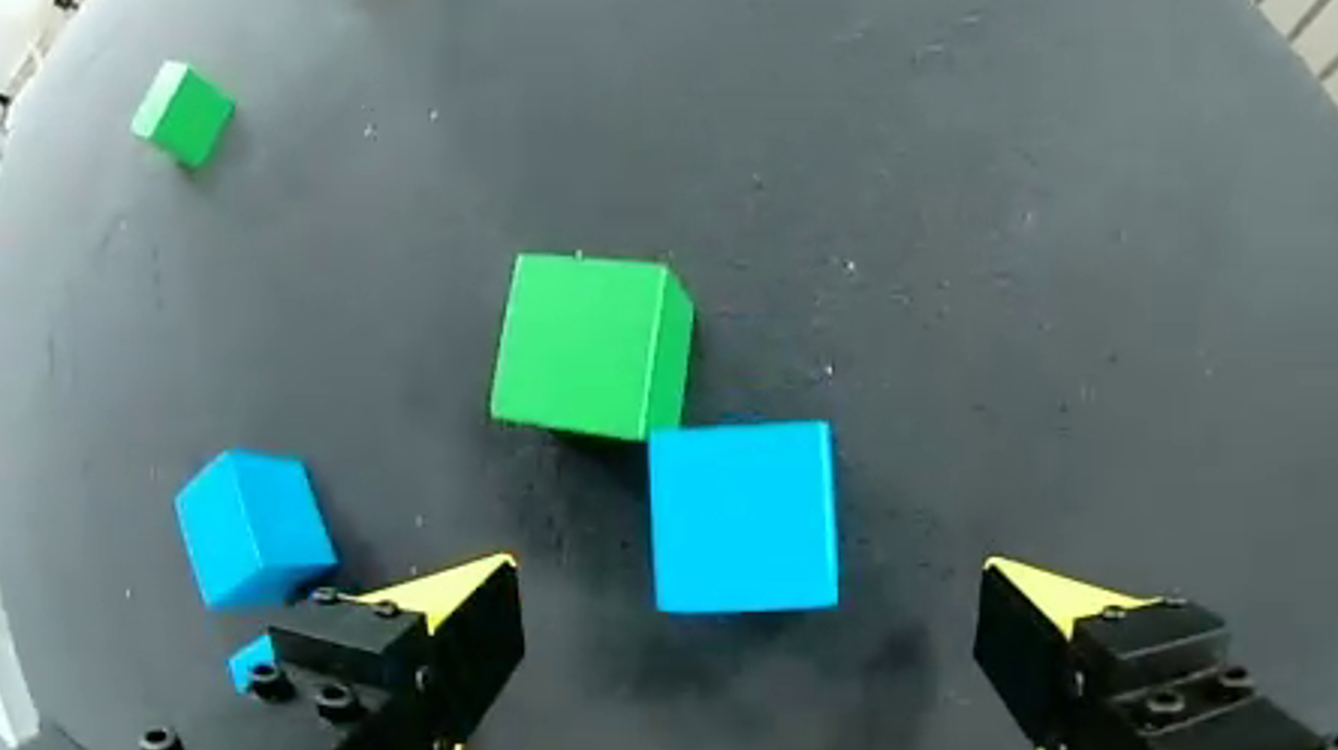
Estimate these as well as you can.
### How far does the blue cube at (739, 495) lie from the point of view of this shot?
3.9 inches

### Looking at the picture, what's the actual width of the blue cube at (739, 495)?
1.2 inches

